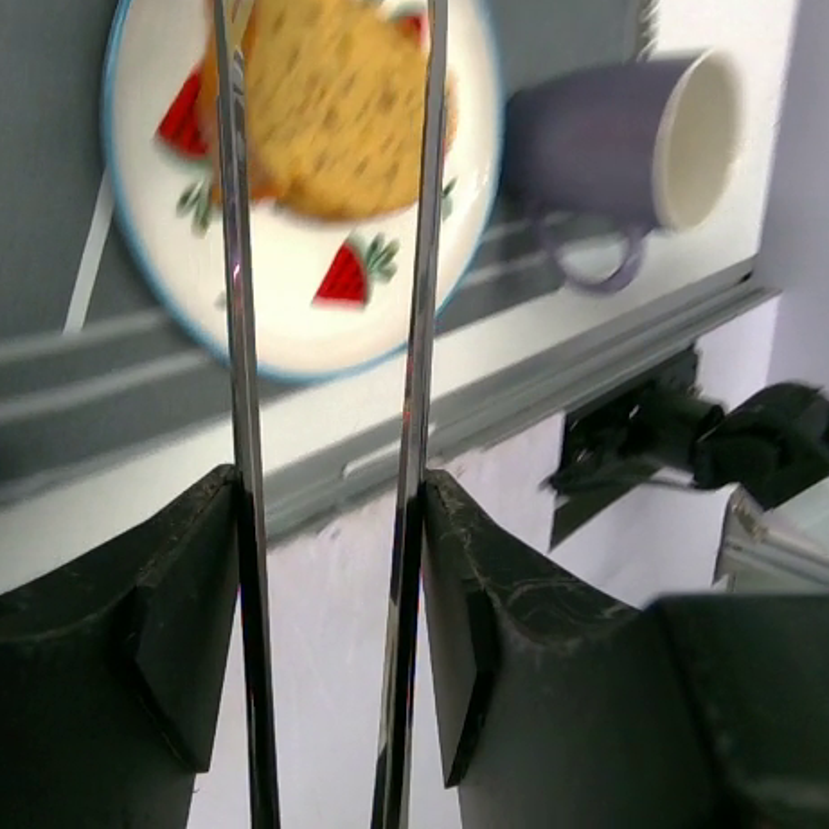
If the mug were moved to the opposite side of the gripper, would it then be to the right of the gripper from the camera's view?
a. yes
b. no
b.
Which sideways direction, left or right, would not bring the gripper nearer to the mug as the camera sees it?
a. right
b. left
b.
